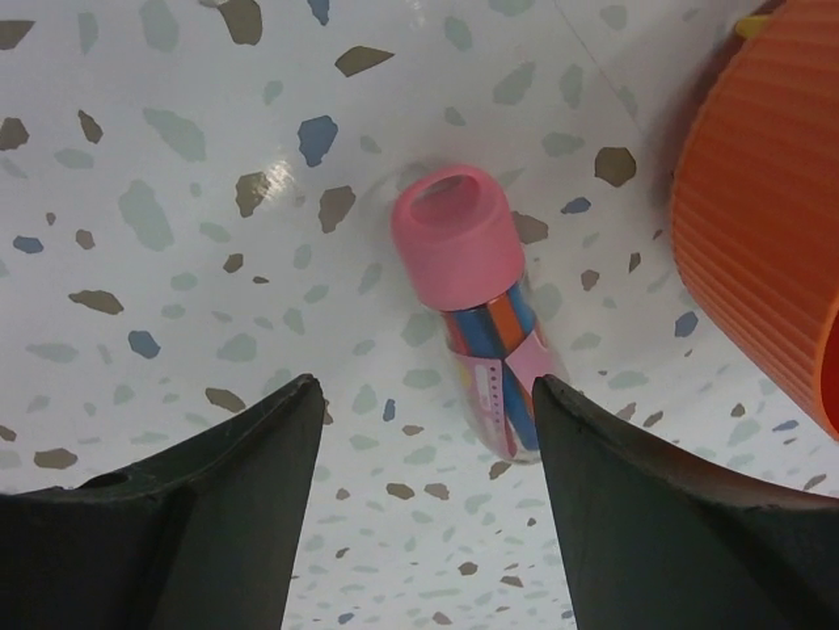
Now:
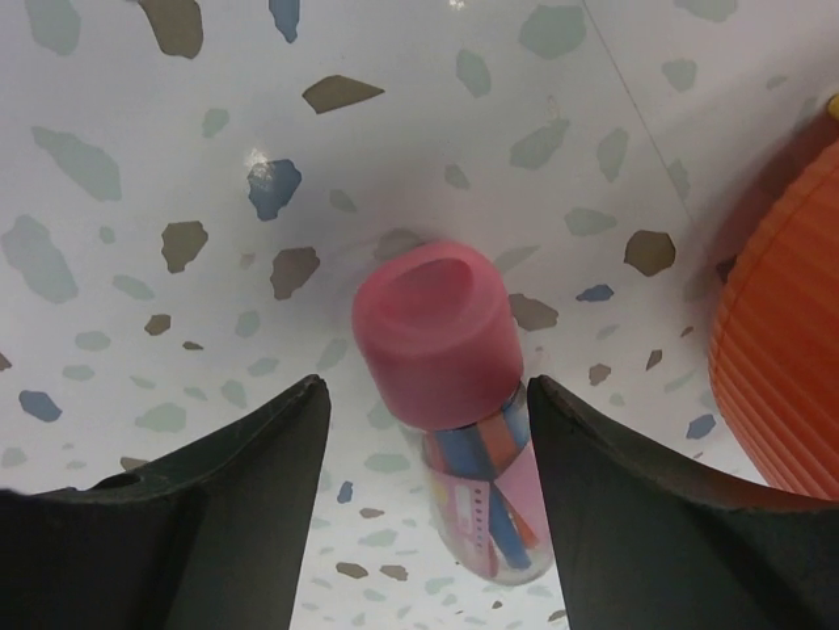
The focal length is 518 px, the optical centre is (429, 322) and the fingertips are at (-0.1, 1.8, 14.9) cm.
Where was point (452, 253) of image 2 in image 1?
[462, 171]
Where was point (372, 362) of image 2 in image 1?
[408, 261]
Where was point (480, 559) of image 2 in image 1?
[499, 437]
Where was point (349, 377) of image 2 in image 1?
[383, 300]
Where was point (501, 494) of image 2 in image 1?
[511, 371]
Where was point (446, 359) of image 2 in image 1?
[459, 247]
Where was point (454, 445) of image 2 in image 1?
[471, 326]
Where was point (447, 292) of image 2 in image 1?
[462, 200]
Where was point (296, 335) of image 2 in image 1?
[341, 263]
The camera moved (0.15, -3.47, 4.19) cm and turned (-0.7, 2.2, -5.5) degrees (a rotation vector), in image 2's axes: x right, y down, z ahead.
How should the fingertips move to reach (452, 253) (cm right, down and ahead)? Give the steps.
Same point in image 1: (462, 171)
Lens distortion: small
With the camera's turn undone = (462, 171) rotated by (0.7, -2.2, 5.5) degrees = (457, 167)
Parallax in y = 167 - 253 = -86 px
Pixels from centre = 167 - 322 = -155 px
Depth = (focal length × move down - pixels from centre × move ahead) / parallax = (518 × (-3.47) - (-155) × 4.19) / (-86) = (-1797.46 - (-649.45)) / (-86) = -1148.01 / (-86) = 13.3 cm
Right of the camera = (x - centre x) × depth / focal length = (452 - 429) × 13.3 / 518 = 0.6 cm
Down from the camera = (y - centre y) × depth / focal length = (253 - 322) × 13.3 / 518 = -1.8 cm
Offset = (right, down, depth) - fingertips = (0.6, -1.8, 13.3) - (-0.1, 1.8, 14.9) = (0.7, -3.6, -1.6) cm
Would closing now pinch that exact spot? no
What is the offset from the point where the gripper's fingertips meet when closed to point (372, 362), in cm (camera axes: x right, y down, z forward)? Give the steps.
Same point in image 1: (408, 261)
Lens distortion: small
With the camera's turn undone = (408, 261) rotated by (0.7, -2.2, 5.5) degrees = (394, 252)
Parallax in y = 252 - 362 = -110 px
Pixels from centre = 252 - 322 = -70 px
Depth = (focal length × move down - pixels from centre × move ahead) / parallax = (518 × (-3.47) - (-70) × 4.19) / (-110) = (-1797.46 - (-293.3)) / (-110) = -1504.16 / (-110) = 13.7 cm
Right of the camera = (x - centre x) × depth / focal length = (372 - 429) × 13.7 / 518 = -1.5 cm
Down from the camera = (y - centre y) × depth / focal length = (362 - 322) × 13.7 / 518 = 1.1 cm
Offset = (right, down, depth) - fingertips = (-1.5, 1.1, 13.7) - (-0.1, 1.8, 14.9) = (-1.4, -0.7, -1.2) cm
Would closing now pinch that exact spot? maybe
